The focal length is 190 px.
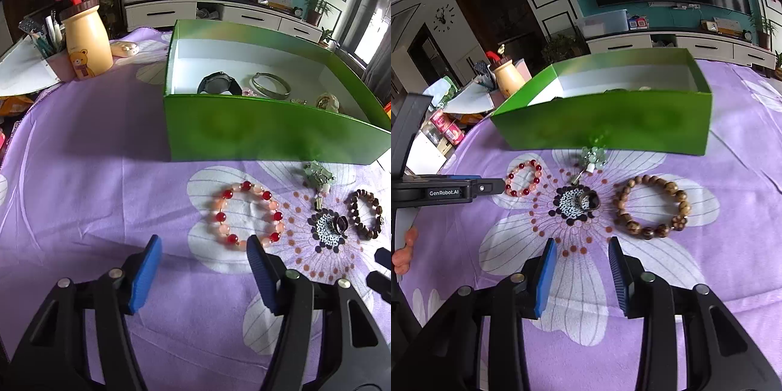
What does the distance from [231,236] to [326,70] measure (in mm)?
349

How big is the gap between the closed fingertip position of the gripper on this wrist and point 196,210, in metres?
0.026

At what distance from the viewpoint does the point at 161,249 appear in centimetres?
12.5

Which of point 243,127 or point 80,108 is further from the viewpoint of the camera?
point 80,108

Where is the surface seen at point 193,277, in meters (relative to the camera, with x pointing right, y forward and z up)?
(-0.002, 0.127, -0.060)

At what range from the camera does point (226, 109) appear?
0.349 feet

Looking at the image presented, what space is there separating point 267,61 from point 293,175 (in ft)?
0.723

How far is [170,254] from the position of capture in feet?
0.437

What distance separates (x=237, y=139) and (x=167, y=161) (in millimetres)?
65

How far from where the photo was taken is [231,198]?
152 mm

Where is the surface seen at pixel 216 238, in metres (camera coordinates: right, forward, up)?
(0.016, 0.139, -0.033)

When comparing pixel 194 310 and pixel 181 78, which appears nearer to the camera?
pixel 194 310

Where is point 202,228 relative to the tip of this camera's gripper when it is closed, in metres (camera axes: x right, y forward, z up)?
(0.000, 0.011, 0.006)

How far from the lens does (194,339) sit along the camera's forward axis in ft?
0.354

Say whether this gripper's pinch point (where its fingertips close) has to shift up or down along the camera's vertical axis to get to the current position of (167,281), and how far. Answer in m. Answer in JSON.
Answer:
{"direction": "down", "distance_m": 0.032}

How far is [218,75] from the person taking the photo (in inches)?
6.71

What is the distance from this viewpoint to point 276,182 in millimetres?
160

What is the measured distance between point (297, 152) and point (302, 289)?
0.445ft

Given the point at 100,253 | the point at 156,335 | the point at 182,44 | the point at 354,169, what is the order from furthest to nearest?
the point at 182,44
the point at 354,169
the point at 100,253
the point at 156,335

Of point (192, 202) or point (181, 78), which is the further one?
point (181, 78)

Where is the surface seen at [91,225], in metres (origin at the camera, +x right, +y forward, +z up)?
(-0.088, 0.137, -0.026)

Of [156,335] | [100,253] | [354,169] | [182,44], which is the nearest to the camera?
[156,335]

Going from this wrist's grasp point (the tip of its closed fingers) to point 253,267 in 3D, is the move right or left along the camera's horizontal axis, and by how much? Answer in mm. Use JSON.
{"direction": "right", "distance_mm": 30}

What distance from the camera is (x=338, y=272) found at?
12.7cm

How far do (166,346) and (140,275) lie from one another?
80mm

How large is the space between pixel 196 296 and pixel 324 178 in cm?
16.1

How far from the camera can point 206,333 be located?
11.0 centimetres
